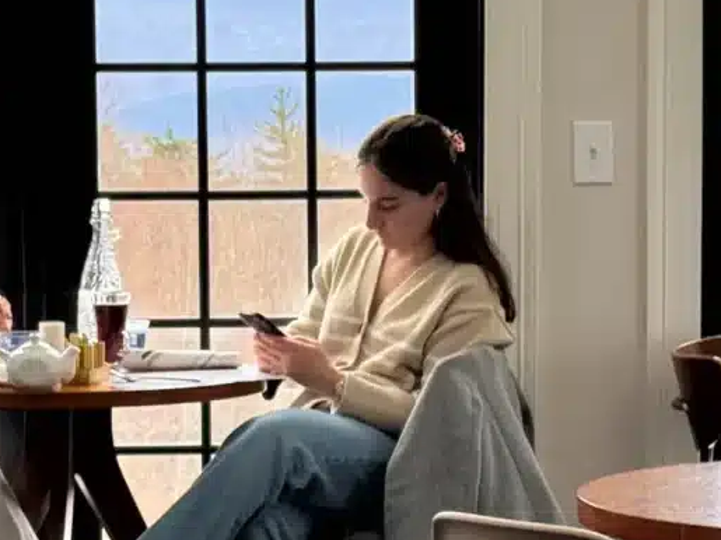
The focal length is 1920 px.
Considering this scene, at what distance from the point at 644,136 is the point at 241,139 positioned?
35.8 inches

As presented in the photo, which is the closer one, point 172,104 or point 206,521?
point 206,521

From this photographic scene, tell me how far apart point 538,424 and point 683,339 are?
0.38 meters

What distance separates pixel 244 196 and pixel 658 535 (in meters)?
1.91

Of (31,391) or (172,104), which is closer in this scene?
(31,391)

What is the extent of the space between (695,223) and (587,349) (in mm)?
375

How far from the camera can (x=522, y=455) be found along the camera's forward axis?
3533 mm

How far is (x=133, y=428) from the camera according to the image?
4.40m

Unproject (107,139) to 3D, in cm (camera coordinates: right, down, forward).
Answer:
(-57, -30, 431)

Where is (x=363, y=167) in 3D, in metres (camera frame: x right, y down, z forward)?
(0.01, -0.21, 3.94)

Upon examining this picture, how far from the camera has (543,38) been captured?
4.24 meters

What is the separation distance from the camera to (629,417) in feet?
14.1

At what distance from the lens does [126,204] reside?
4324 mm

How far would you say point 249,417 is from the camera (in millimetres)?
4384

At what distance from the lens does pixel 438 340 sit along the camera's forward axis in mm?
3816

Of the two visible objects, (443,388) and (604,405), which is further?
(604,405)

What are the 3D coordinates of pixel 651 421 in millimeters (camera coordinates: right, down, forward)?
(651, 339, 4305)

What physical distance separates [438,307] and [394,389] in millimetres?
195

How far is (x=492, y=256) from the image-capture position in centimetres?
392

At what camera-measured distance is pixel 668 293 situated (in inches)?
169

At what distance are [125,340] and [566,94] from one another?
113 cm
